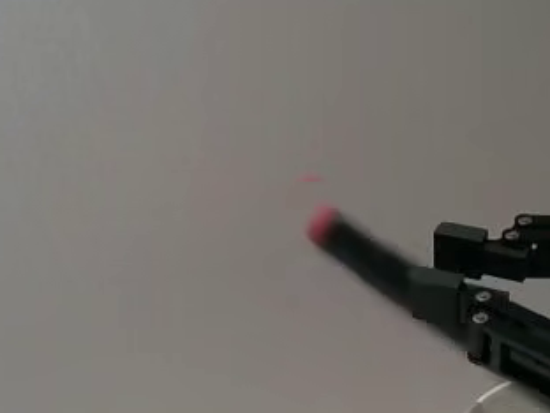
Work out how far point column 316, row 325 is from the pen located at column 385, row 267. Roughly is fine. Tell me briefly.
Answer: Around 190 mm, point to point.
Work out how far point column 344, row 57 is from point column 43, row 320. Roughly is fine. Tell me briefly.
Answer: Around 214 mm, point to point.
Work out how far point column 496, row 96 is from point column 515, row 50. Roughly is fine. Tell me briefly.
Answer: Around 33 mm, point to point.
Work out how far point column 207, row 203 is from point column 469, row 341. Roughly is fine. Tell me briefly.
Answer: Around 201 mm, point to point.
